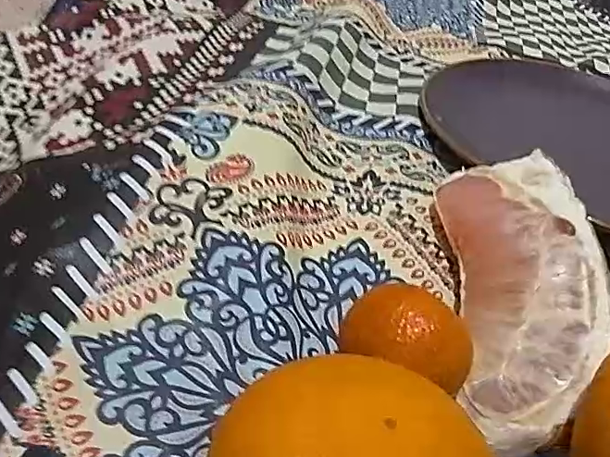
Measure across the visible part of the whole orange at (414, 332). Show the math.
Real size ~ 3.5 cm
Edge pixels: (351, 308), (472, 355)
Size in pixels = sqrt((472 - 351)**2 + (355 - 308)**2) = 130 px
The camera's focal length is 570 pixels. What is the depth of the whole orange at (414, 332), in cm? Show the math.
Depth = focal length * real size / size in pixels = 570 * 3.5 / 130 = 15.3 cm
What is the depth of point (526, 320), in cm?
16.1
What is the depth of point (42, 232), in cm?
17.5
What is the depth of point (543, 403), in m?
0.14
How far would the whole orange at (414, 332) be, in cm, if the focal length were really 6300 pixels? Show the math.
Depth = focal length * real size / size in pixels = 6300 * 3.5 / 130 = 169.6 cm
